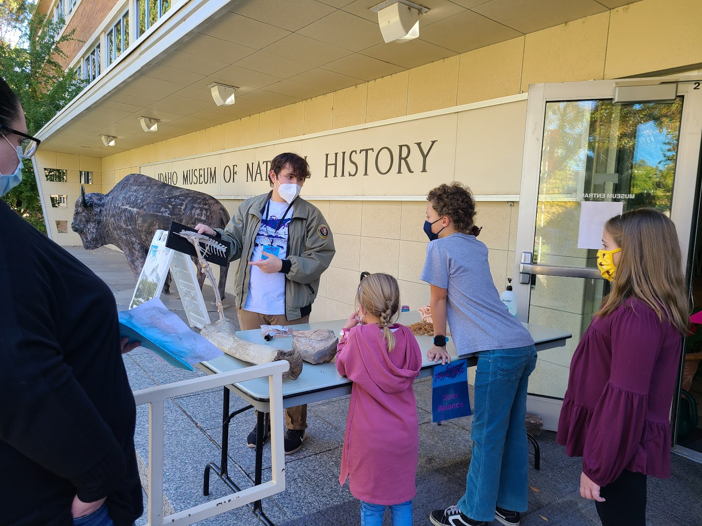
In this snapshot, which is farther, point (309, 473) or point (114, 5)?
point (114, 5)

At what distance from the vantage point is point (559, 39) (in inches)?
144

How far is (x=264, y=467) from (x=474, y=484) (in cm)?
134

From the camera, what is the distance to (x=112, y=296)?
954 millimetres

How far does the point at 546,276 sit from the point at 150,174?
1081cm

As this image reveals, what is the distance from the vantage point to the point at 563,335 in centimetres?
306

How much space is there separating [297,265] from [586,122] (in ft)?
8.05

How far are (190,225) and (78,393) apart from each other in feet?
17.3

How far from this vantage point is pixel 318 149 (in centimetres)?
609

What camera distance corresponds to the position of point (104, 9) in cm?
1247

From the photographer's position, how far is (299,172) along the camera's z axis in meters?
3.03

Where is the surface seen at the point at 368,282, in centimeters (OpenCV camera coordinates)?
(8, 9, 203)

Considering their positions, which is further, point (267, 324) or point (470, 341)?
point (267, 324)

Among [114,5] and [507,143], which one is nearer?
[507,143]

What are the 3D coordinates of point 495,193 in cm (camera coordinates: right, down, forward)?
(128, -62, 407)

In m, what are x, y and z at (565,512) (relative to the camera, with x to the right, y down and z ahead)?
(1.22, 1.42, 2.61)

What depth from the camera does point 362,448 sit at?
1.94 metres

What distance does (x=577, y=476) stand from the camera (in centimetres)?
299

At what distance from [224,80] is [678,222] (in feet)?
16.3

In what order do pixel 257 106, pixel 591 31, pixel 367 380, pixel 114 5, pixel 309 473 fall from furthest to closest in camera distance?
pixel 114 5 → pixel 257 106 → pixel 591 31 → pixel 309 473 → pixel 367 380

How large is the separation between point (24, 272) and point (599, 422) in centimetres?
173

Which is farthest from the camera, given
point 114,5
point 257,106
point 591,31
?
point 114,5

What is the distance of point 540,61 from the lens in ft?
12.4
